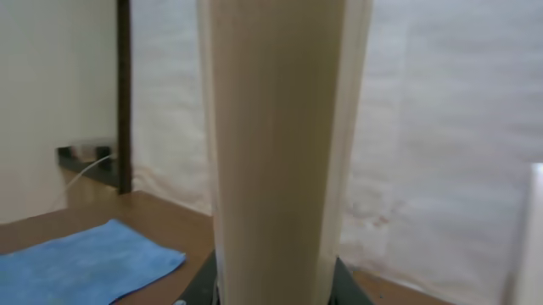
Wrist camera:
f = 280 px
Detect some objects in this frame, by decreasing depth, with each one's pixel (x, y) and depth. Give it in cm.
1. blue cloth: [101, 264], 52.0 cm
2. white curtain: [450, 131], 42.6 cm

